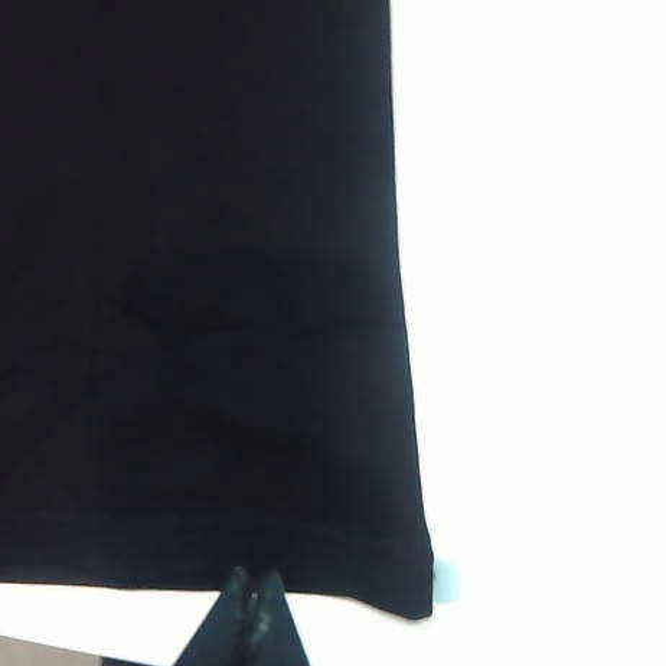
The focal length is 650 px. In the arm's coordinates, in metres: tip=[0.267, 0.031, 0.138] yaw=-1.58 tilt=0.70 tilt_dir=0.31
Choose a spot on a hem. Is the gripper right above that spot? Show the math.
Hem: at (139, 555)
Going straight down, the gripper lands at: (389, 501)
Offset right in the picture: about -0.085 m
Offset up in the picture: about -0.022 m
Picture right, in the arm's axes = (cos(yaw), sin(yaw)) = (cos(-1.58), sin(-1.58)) = (-0.009, -1.000)
Picture up, in the arm's axes = (-sin(yaw), cos(yaw)) = (1.000, -0.009)
Move = offset right * picture right + offset up * picture up = -0.085 * (-0.009, -1.000) + (-0.022) * (1.000, -0.009) = (-0.021, 0.085) m
New position = tip + move = (0.267, 0.031) + (-0.021, 0.085) = (0.246, 0.116) m
Distance to move = sqrt((-0.021)^2 + 0.085^2) = 0.088 m
Lined up (within 0.02 m)? 0.088 >= 0.02, so no
